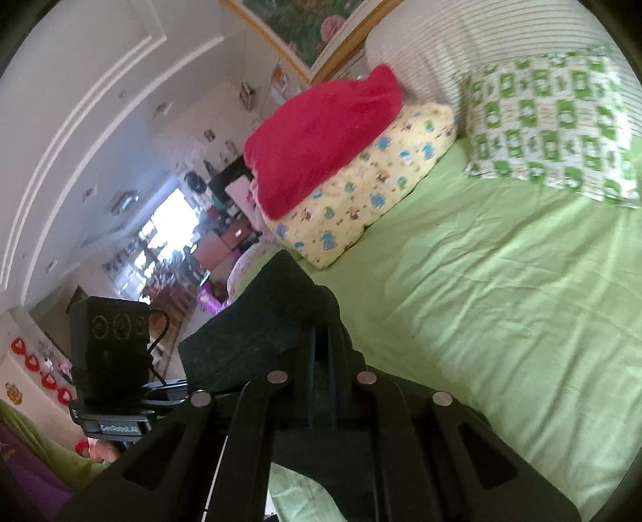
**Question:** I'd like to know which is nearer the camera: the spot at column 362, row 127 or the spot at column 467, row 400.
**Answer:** The spot at column 467, row 400

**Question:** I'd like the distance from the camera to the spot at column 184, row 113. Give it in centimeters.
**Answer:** 213.7 centimetres

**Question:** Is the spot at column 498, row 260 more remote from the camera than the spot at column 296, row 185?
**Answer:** No

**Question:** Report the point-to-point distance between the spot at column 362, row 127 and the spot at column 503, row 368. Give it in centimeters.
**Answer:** 49.0 centimetres

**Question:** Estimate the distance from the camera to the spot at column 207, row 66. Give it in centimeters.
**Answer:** 153.2 centimetres

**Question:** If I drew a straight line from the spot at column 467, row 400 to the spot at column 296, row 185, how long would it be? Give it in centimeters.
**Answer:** 46.0 centimetres

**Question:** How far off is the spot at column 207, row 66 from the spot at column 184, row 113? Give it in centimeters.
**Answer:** 80.3 centimetres

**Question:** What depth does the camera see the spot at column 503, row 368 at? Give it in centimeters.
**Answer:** 17.4 centimetres

